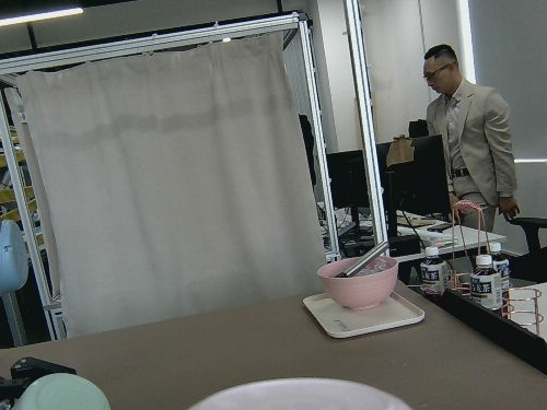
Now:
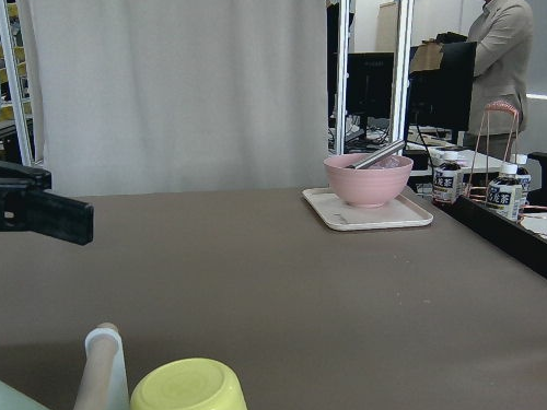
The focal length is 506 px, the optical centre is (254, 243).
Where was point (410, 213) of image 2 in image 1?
[404, 310]
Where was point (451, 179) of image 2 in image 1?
[436, 273]
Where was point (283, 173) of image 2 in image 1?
[285, 275]
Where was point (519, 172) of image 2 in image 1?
[495, 259]
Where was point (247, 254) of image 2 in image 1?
[258, 375]
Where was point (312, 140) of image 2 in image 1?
[307, 242]
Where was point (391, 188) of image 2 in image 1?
[382, 289]
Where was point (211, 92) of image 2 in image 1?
[208, 213]
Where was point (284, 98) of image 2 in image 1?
[276, 208]
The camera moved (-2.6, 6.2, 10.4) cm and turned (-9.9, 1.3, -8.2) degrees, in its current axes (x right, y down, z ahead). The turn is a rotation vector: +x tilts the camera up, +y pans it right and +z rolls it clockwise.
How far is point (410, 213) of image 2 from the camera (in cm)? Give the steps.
Match in image 1: (404, 310)
Lens distortion: small
Corrected for the turn = (404, 310) rotated by (9.9, -1.3, 8.2) degrees = (385, 242)
Shift in y = 242 - 213 = 29 px
Pixels from centre = 242 - 243 = -1 px
Depth = (focal length * move down - pixels from centre * move ahead) / shift = (506 * 6.2 - (-1) * 10.4) / 29 = (3137.2 - (-10.4)) / 29 = 3147.6 / 29 = 108.5 cm
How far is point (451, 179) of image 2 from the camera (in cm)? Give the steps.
Match in image 1: (436, 273)
Lens distortion: small
Corrected for the turn = (436, 273) rotated by (9.9, -1.3, 8.2) degrees = (423, 210)
Shift in y = 210 - 179 = 31 px
Pixels from centre = 210 - 243 = -33 px
Depth = (focal length * move down - pixels from centre * move ahead) / shift = (506 * 6.2 - (-33) * 10.4) / 31 = (3137.2 - (-343.2)) / 31 = 3480.4 / 31 = 112.3 cm
